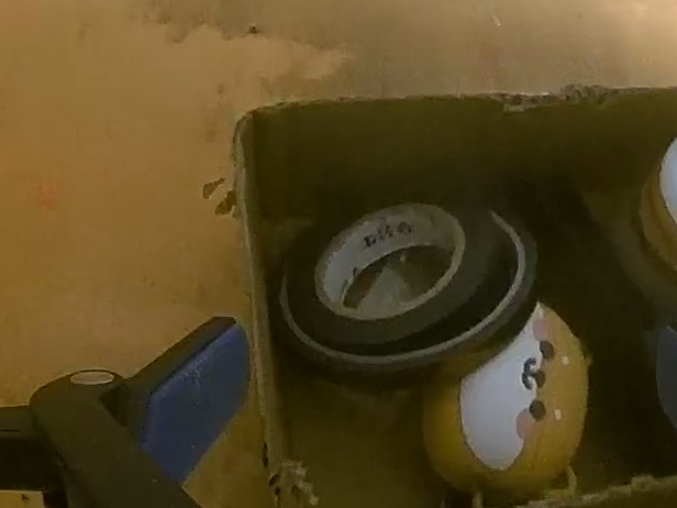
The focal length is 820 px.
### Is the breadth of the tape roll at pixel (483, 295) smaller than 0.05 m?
No.

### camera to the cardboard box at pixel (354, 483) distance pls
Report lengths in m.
Somewhere near 0.257 m.

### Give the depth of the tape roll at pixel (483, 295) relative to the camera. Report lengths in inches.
9.8 in from the camera.

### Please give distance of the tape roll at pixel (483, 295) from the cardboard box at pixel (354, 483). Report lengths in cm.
roughly 8.0 cm

